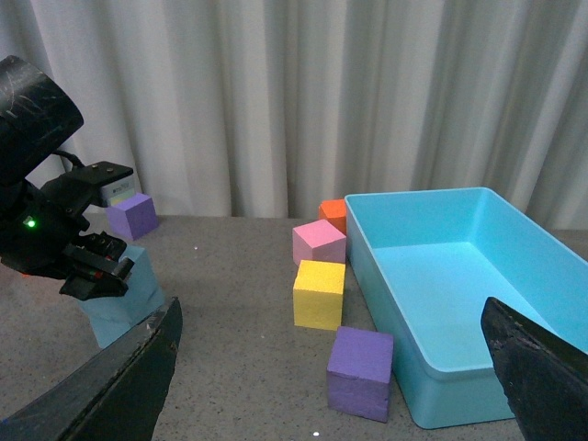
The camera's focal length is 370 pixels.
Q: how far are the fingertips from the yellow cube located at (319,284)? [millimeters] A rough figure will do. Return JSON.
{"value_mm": 336}

